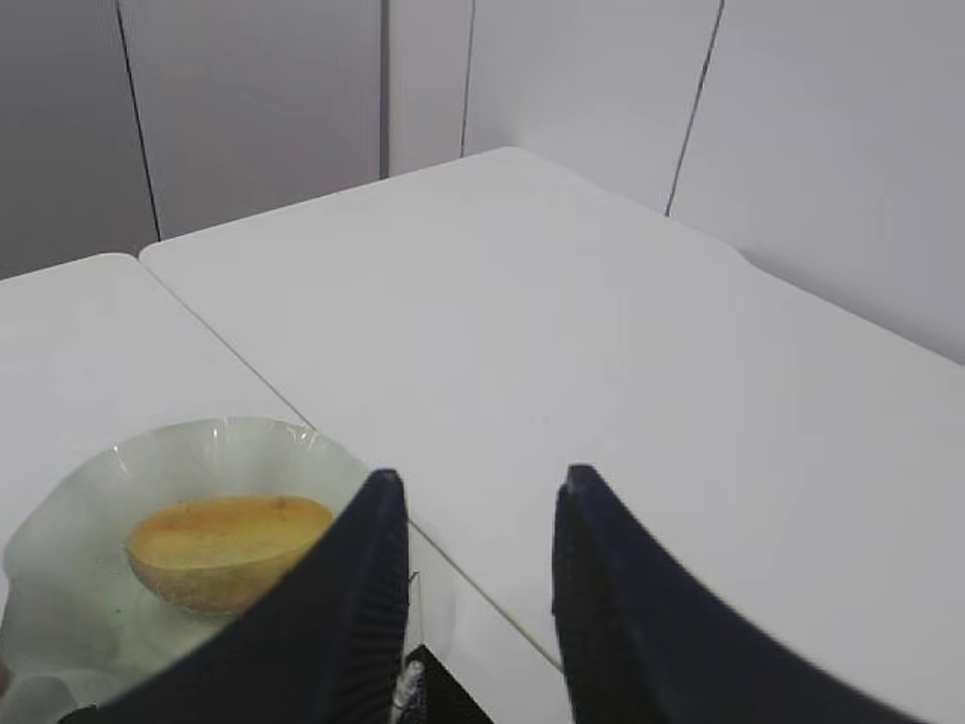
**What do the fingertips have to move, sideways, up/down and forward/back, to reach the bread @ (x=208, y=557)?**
The fingertips need to go 15.3 centimetres left, 22.5 centimetres down and 24.5 centimetres forward.

